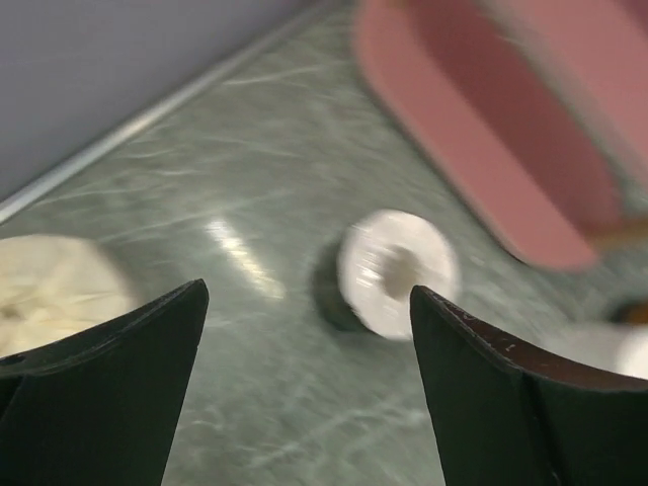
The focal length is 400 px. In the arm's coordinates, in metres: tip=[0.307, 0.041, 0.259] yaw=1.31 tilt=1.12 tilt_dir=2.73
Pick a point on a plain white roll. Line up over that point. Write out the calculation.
Plain white roll: at (392, 252)
Where the gripper would land: (243, 315)
Gap right in the image ≈ 0.102 m
Gap up in the image ≈ 0.048 m
Image right, in the arm's axes = (cos(yaw), sin(yaw)) = (cos(1.31), sin(1.31)) = (0.258, 0.966)
Image up, in the arm's axes = (-sin(yaw), cos(yaw)) = (-0.966, 0.258)
Move = gap right * image right + gap up * image up = 0.102 * (0.258, 0.966) + 0.048 * (-0.966, 0.258) = (-0.020, 0.111) m
New position = tip + move = (0.307, 0.041) + (-0.020, 0.111) = (0.287, 0.152) m
Distance to move = sqrt((-0.020)^2 + 0.111^2) = 0.113 m
Lined up before the move (within 0.02 m)? 0.113 >= 0.02, so no
